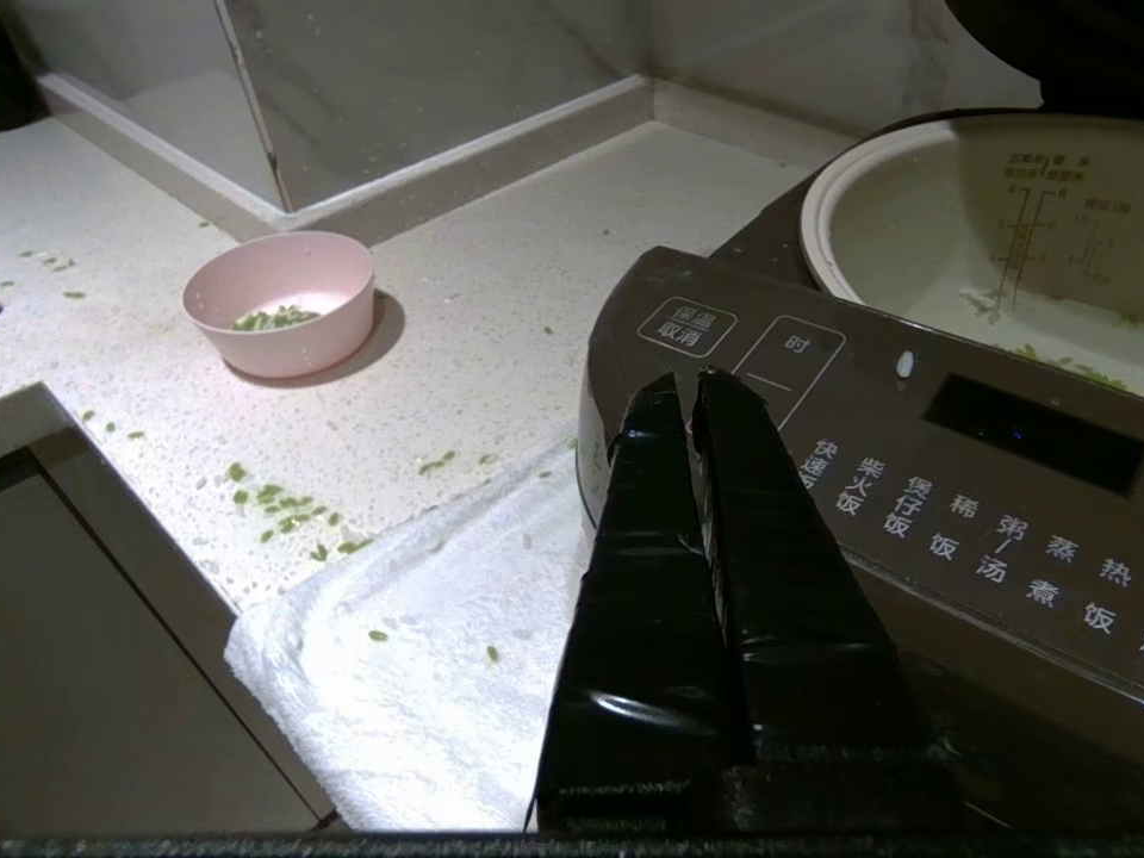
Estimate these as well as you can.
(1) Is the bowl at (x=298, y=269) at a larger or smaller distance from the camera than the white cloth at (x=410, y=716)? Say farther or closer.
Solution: farther
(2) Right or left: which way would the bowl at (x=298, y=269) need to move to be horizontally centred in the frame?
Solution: right
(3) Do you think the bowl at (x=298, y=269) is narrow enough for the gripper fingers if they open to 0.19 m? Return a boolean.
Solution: true
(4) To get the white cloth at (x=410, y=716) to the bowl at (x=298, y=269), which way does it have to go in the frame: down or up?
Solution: up
